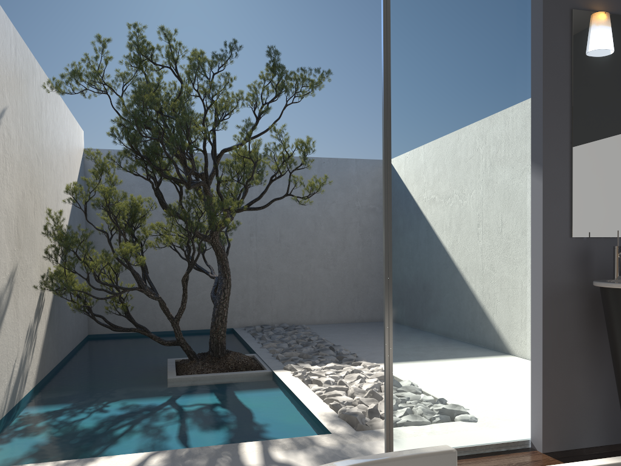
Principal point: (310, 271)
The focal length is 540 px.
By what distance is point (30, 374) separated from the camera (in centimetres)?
460

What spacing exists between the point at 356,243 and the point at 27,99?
551 cm

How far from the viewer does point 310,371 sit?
17.3ft

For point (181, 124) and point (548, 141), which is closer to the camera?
point (548, 141)

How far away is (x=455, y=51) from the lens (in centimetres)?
294

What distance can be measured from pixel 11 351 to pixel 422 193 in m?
3.28

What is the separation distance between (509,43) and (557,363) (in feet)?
6.00

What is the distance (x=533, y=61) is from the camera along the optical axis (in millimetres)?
3029

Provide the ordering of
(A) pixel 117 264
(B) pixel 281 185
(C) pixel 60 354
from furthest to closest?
(B) pixel 281 185 → (C) pixel 60 354 → (A) pixel 117 264

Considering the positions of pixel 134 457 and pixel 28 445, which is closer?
pixel 134 457

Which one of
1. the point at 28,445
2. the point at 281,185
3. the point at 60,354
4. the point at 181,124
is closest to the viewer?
the point at 28,445

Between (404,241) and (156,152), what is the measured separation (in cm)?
261

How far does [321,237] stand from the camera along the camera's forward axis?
29.1ft

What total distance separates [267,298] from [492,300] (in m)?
5.88

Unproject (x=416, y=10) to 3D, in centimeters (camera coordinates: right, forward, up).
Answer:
(57, 288, 141)

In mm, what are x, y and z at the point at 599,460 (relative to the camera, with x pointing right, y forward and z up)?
(669, 1242, -437)

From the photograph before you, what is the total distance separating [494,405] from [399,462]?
2.20m

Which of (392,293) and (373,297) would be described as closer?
(392,293)

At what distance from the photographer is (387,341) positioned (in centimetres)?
287

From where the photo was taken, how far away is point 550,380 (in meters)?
3.02

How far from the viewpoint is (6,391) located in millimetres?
3927

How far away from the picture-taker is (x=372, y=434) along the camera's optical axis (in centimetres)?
337

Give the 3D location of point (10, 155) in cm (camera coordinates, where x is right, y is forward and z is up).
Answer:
(-232, 415, 90)
